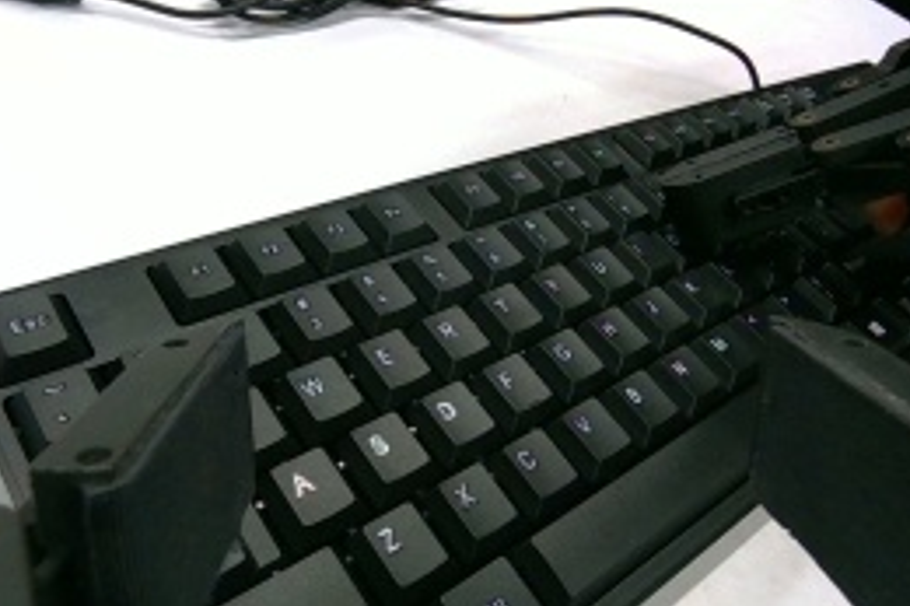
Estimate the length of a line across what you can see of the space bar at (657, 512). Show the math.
Actual size ≈ 1.6 cm
Edge pixels: (631, 475), (674, 535)
Apparent size = √((674 − 631)² + (535 − 475)²) = 74 px
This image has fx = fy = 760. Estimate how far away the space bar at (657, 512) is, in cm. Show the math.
Distance from the camera = focal length × actual size ÷ apparent size = 760 × 1.6 ÷ 74 = 16.4 cm
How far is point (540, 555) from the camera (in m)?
0.16
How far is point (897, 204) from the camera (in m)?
0.23
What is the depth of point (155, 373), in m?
0.08
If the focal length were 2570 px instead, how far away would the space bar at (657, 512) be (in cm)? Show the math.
Distance from the camera = focal length × actual size ÷ apparent size = 2570 × 1.6 ÷ 74 = 55.6 cm
